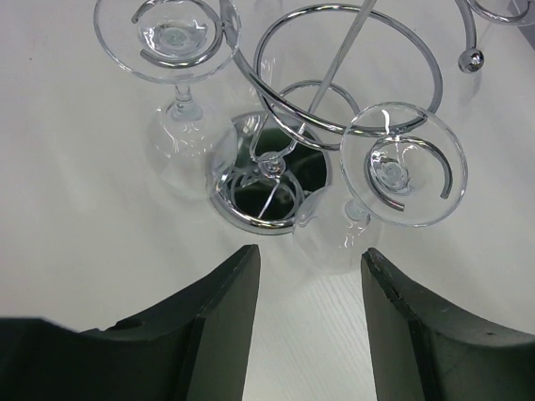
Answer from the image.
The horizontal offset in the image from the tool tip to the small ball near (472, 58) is 0.091m right.
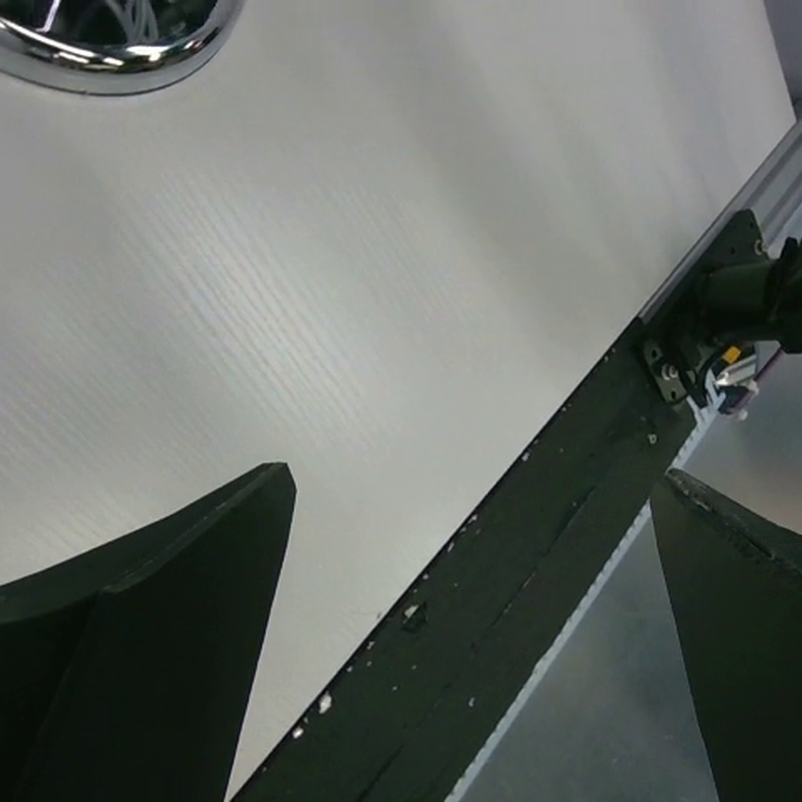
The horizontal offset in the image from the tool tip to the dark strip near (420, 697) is 0.027m left.
